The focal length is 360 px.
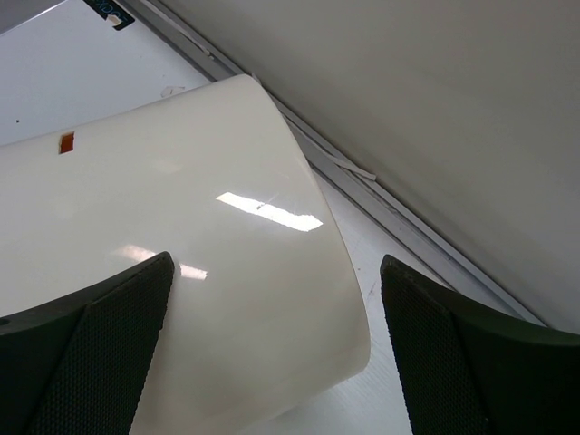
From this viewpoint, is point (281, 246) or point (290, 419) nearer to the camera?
point (281, 246)

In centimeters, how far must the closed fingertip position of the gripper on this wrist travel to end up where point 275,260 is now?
0.8

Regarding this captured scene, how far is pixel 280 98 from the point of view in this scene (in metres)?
0.51

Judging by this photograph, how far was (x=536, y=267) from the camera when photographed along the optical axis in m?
0.35

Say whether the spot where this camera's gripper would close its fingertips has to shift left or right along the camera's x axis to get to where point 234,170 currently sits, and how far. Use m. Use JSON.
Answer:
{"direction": "left", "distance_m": 0.020}

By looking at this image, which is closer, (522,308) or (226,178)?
(226,178)

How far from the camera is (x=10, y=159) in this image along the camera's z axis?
0.17 m

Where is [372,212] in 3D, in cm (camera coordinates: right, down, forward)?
(10.2, -1.3, 44.0)

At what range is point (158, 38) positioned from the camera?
21.15 inches

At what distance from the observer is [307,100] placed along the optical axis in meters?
0.46

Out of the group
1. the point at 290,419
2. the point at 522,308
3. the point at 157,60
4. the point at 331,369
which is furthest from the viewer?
the point at 157,60

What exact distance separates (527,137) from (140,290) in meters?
0.29

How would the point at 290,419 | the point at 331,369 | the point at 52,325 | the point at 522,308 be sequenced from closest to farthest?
the point at 52,325, the point at 331,369, the point at 290,419, the point at 522,308

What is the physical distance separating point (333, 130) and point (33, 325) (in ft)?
1.42

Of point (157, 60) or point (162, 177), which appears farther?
point (157, 60)

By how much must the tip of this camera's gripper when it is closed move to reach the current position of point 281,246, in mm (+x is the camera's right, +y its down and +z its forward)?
(2, -6, 9)

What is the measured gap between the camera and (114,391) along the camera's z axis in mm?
101

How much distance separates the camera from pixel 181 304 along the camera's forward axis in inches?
5.82

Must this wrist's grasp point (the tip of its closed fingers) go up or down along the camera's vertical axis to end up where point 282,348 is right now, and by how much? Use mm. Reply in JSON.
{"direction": "down", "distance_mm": 40}

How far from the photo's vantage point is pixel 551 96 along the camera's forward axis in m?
0.24

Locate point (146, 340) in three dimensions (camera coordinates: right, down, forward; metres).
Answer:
(-0.050, 0.041, 0.122)

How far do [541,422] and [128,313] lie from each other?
105 mm

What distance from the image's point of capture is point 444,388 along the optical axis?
8.7 centimetres

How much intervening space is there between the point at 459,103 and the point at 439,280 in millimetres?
203

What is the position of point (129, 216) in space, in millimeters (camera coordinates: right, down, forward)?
(-71, -3, 157)

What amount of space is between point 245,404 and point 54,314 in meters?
0.10

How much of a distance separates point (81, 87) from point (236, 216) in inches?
18.71
